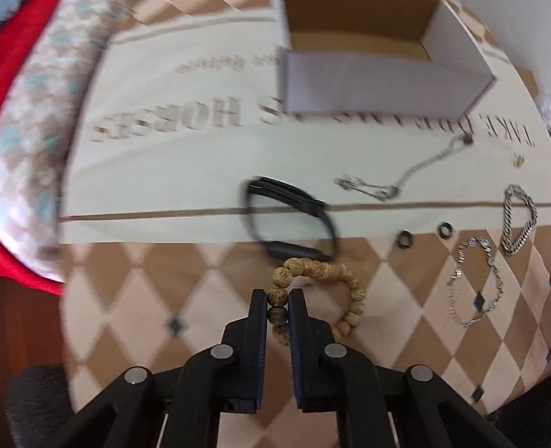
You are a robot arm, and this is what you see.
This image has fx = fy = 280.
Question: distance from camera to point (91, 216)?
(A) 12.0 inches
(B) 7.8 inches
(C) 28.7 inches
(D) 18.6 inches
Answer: (B) 7.8 inches

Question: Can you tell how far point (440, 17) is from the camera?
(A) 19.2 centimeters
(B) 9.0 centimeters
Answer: (A) 19.2 centimeters

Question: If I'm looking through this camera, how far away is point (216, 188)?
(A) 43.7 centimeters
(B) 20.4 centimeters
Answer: (B) 20.4 centimeters

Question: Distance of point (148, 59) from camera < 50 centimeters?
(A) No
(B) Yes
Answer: (B) Yes

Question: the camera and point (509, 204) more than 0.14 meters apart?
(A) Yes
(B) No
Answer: (A) Yes

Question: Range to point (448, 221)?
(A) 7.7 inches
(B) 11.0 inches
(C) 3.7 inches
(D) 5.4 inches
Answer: (A) 7.7 inches

